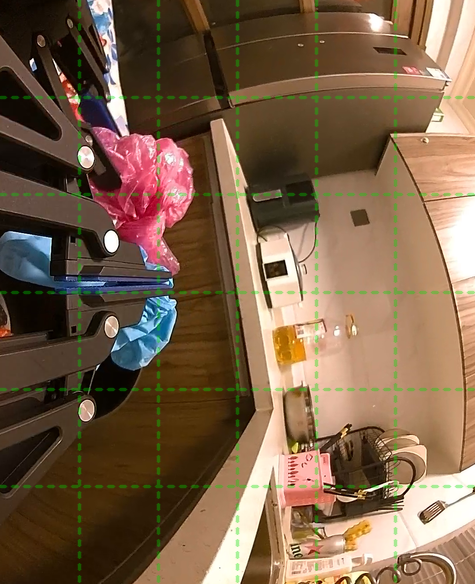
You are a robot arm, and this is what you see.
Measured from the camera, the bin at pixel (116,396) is 229 mm away.
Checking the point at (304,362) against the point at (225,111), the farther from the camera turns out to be the point at (304,362).
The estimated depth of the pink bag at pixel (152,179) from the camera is 156 mm.
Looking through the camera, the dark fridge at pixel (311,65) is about 682 mm away.
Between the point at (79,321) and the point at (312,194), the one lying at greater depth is the point at (312,194).
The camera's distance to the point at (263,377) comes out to 676 mm.
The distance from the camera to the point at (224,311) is 749 mm.
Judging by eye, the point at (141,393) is 758 mm from the camera.
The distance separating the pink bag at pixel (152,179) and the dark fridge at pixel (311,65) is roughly 966 mm.
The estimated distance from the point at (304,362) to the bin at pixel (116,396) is 1092 mm.
